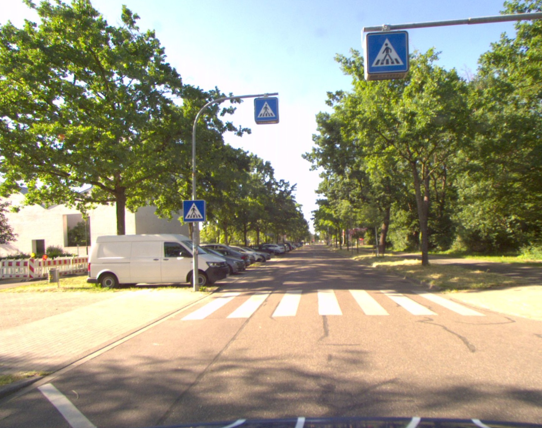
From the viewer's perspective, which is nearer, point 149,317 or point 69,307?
point 149,317

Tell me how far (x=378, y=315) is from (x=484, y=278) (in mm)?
6888

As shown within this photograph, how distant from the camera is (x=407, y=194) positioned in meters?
38.5

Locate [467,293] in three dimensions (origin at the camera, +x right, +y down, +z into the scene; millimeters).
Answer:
(6328, 2509, 10088)

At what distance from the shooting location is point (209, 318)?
802 cm

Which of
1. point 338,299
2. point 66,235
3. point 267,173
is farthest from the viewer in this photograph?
point 267,173

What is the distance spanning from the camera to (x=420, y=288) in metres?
12.0

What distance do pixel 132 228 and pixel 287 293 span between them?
37962 mm

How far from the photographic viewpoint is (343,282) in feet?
44.8

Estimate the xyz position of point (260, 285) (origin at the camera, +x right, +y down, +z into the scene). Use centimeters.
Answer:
(-35, 299, 1407)

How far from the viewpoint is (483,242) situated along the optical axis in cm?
2599

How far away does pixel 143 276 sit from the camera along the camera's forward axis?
1295 centimetres

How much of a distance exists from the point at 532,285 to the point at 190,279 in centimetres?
1200

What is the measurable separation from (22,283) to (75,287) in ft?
19.4

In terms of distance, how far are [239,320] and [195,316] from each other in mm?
1326

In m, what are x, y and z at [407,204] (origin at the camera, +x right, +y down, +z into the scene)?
(16.16, -1.11, 38.77)

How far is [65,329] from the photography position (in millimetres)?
7667

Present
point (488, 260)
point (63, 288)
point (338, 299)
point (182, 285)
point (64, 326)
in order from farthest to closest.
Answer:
point (488, 260), point (63, 288), point (182, 285), point (338, 299), point (64, 326)

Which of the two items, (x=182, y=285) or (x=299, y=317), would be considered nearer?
(x=299, y=317)

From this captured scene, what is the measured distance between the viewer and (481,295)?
9570 millimetres

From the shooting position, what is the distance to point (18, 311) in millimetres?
9946

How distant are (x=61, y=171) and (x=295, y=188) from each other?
152 ft
